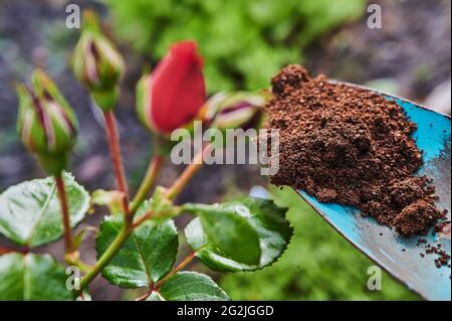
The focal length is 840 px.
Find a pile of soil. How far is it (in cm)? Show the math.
Position in the image: (351, 150)
Edges: (272, 86), (439, 220)
Size in pixels = sqrt((439 - 272)^2 + (220 - 86)^2) = 214 px
Physical size ≈ 10.5 cm
Depth = focal length * physical size / size in pixels = 840 * 10.5 / 214 = 41.2 cm
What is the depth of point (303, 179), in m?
0.40
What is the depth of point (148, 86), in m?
0.30
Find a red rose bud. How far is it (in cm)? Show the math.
Position in the image: (46, 123)
Edges: (34, 71), (58, 173)
Size in pixels = sqrt((58 - 34)^2 + (173 - 71)^2) = 105 px
Physical size ≈ 3.7 cm
Depth = focal length * physical size / size in pixels = 840 * 3.7 / 105 = 29.6 cm
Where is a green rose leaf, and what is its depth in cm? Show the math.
Position in the image: (260, 223)
Edges: (194, 250), (288, 222)
Size in pixels = sqrt((288 - 194)^2 + (250 - 222)^2) = 98 px
Physical size ≈ 4.2 cm
Depth = focal length * physical size / size in pixels = 840 * 4.2 / 98 = 36.0 cm
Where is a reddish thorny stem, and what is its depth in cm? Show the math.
Position in the image: (117, 157)
Edges: (107, 112), (128, 215)
Size in pixels = sqrt((128 - 107)^2 + (215 - 112)^2) = 105 px
Physical size ≈ 3.9 cm
Depth = focal length * physical size / size in pixels = 840 * 3.9 / 105 = 31.2 cm
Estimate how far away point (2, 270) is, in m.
0.32
